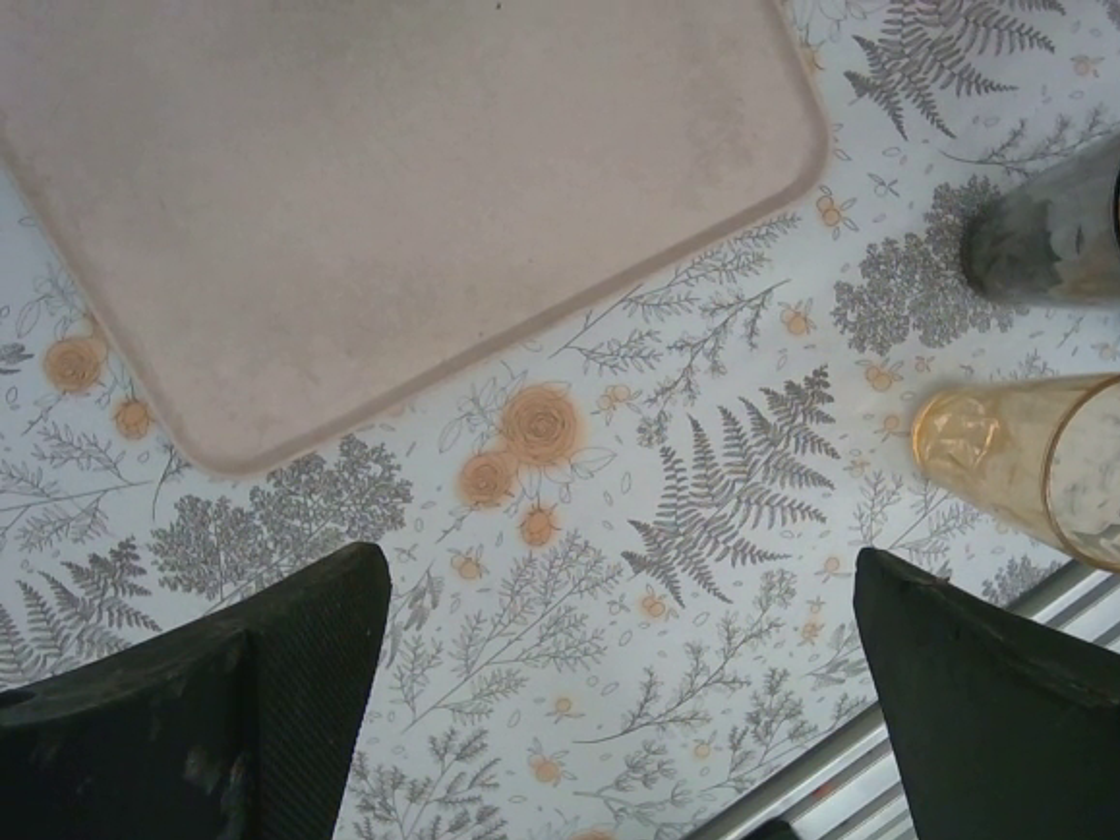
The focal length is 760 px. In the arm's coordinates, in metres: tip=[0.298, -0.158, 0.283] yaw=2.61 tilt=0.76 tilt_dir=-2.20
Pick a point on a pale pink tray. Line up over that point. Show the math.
Pale pink tray: pixel (306, 204)
Going straight down, the gripper lands at: (578, 445)
Gap right in the image ≈ -0.140 m
Gap up in the image ≈ 0.126 m
Image right, in the arm's axes = (cos(yaw), sin(yaw)) = (cos(2.61), sin(2.61)) = (-0.862, 0.507)
Image up, in the arm's axes = (-sin(yaw), cos(yaw)) = (-0.507, -0.862)
Move = gap right × image right + gap up × image up = -0.140 × (-0.862, 0.507) + 0.126 × (-0.507, -0.862) = (0.057, -0.180) m
New position = tip + move = (0.298, -0.158) + (0.057, -0.180) = (0.355, -0.338) m
Distance to move = √(0.057² + (-0.180)²) = 0.189 m
Lined up before the move (within 0.02 m)? 0.189 ≥ 0.02, so no
